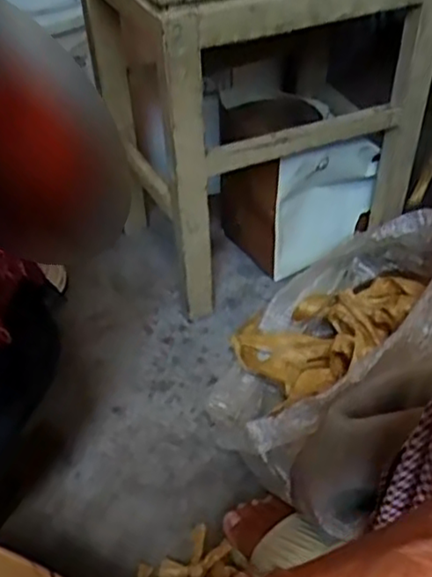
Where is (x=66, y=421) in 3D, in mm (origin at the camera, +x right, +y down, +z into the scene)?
(-178, 159, 808)

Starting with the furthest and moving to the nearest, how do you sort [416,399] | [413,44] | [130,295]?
1. [130,295]
2. [413,44]
3. [416,399]

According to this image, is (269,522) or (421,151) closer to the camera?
(269,522)

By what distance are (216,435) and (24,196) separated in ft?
1.62

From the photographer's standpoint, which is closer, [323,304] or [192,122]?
[192,122]

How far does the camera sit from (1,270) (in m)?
0.53

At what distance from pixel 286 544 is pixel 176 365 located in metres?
0.30

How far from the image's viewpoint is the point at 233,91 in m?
0.98

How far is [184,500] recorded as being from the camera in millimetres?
756

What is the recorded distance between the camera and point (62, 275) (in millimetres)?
968

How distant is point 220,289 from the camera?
0.99 metres

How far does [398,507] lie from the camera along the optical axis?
1.570ft

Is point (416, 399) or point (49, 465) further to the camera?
point (49, 465)

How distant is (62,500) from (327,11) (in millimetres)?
594

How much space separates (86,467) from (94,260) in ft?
1.07

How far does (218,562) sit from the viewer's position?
681mm

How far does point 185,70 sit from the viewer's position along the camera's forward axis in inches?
26.66

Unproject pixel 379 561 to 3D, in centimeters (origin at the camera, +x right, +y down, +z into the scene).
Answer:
(4.9, 8.2, 19.8)

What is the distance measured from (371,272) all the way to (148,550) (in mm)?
468

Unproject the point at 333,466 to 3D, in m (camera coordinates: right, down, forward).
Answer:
(0.104, 0.157, 0.588)

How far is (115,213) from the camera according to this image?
106.5 cm

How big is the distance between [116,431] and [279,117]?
483mm

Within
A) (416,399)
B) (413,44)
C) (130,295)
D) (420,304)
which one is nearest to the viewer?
(416,399)
